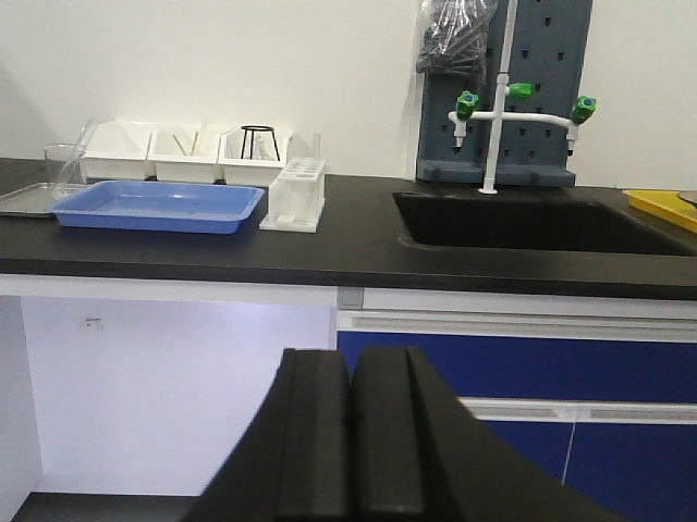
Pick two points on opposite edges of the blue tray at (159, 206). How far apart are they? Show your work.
True size ≈ 33.0 cm
Endpoints: (57, 201), (251, 211)
Size in pixels = √((251 − 57)² + (211 − 201)²) = 194 px
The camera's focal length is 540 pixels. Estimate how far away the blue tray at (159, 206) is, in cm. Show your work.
Depth = focal length × true size / size in pixels = 540 × 33.0 / 194 = 91.9 cm
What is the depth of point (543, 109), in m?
1.409
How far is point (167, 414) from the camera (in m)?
1.256
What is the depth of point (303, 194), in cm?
94.8
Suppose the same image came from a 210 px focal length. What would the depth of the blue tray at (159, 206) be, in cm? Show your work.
Depth = focal length × true size / size in pixels = 210 × 33.0 / 194 = 35.7 cm
